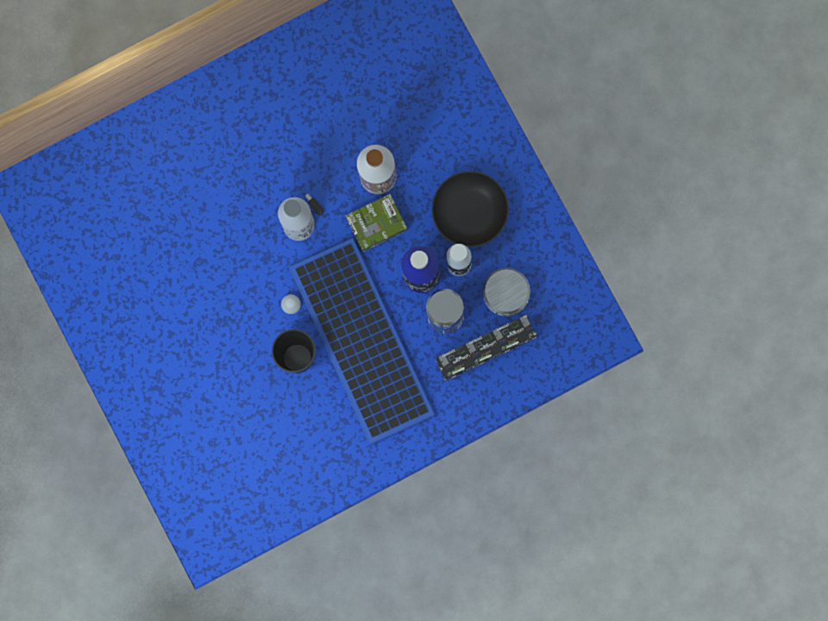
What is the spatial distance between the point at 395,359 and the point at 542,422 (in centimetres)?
76.7

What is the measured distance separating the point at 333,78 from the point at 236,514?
822 millimetres

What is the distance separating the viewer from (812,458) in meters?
5.748

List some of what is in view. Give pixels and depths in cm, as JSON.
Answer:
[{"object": "can", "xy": [506, 291], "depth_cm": 507.0}, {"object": "cup", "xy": [293, 351], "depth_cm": 509.7}]

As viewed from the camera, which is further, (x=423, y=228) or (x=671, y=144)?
(x=671, y=144)

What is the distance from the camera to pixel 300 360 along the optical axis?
16.714 ft

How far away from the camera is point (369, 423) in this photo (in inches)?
199.28

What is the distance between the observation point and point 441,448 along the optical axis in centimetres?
506.9

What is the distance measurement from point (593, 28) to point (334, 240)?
3.384ft

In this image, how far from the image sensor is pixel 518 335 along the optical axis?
504.9 centimetres

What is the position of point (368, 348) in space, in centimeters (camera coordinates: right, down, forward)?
(-8.2, 6.8, 508.4)

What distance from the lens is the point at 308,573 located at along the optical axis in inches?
226.08

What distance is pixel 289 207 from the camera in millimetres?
4956

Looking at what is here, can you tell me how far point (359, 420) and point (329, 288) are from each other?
0.247 meters

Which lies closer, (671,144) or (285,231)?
(285,231)

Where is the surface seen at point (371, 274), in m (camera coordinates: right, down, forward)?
(-0.078, -0.065, 5.117)

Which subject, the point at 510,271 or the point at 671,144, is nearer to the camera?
the point at 510,271

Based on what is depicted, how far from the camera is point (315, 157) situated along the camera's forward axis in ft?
16.898
